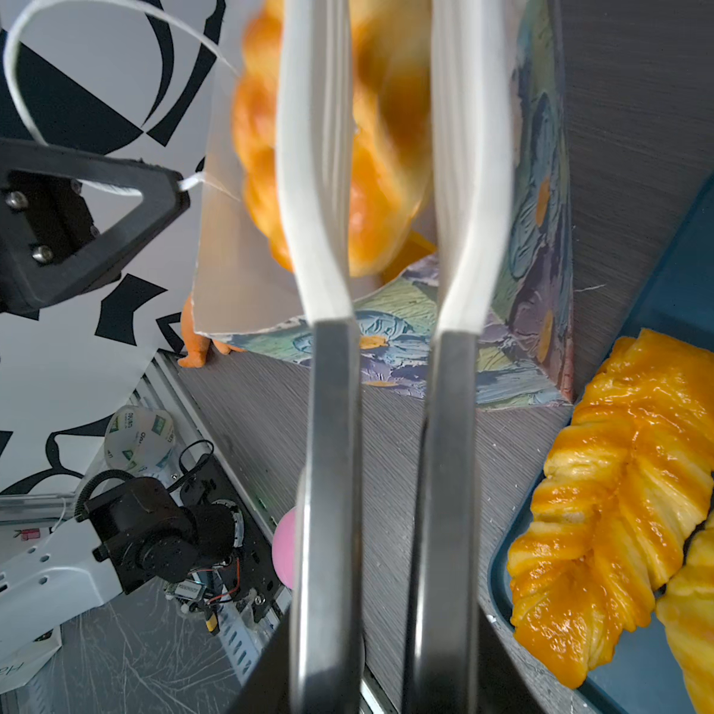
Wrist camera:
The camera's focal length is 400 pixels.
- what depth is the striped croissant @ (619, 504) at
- 270 millimeters
